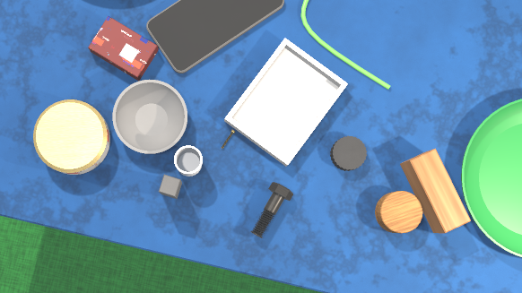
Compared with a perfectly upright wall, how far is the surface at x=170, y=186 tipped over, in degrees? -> About 90 deg
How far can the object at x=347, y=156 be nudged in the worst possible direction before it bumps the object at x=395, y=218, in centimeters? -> About 4.5 cm
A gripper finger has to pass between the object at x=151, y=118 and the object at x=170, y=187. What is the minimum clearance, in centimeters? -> About 2.8 cm
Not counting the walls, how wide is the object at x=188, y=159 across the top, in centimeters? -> About 2.8 cm
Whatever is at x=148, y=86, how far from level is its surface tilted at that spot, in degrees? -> About 52 deg
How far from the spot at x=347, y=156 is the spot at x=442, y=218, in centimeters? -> About 12.7 cm
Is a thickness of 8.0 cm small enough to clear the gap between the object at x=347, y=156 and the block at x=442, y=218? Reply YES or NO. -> NO
